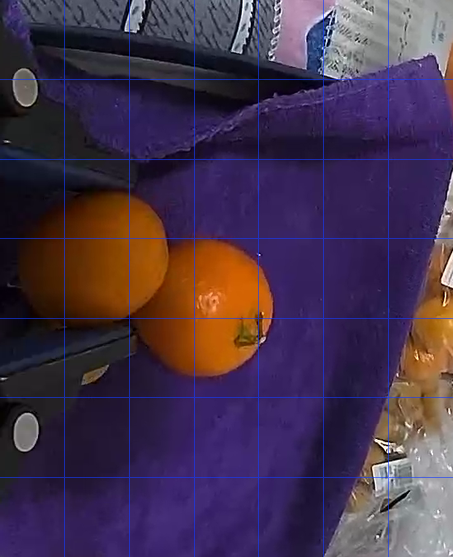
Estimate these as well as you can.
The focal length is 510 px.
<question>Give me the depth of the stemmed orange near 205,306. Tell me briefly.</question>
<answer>14 centimeters, roughly.</answer>
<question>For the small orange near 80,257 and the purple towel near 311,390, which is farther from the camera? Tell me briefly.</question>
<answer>The more distant is the purple towel.</answer>
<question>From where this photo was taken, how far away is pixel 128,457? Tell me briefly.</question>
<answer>Roughly 19 centimeters from the viewpoint.</answer>
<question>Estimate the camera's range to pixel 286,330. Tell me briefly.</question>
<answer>The depth is 22 centimeters.</answer>
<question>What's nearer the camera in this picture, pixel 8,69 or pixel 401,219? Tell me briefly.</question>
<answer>Looks like pixel 8,69.</answer>
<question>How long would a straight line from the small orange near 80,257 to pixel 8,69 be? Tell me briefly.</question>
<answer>I get 5 centimeters.</answer>
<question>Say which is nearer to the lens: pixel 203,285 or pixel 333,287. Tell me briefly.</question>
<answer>Pixel 203,285 is in front.</answer>
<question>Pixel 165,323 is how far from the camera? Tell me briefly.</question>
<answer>Maybe 15 centimeters.</answer>
